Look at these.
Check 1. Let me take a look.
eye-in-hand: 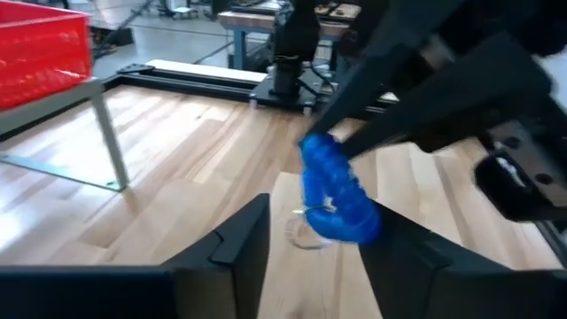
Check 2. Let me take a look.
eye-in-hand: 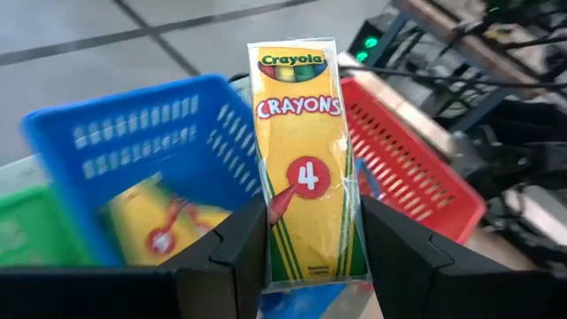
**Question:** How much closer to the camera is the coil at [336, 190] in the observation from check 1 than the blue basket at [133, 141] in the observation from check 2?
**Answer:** 9.7 cm

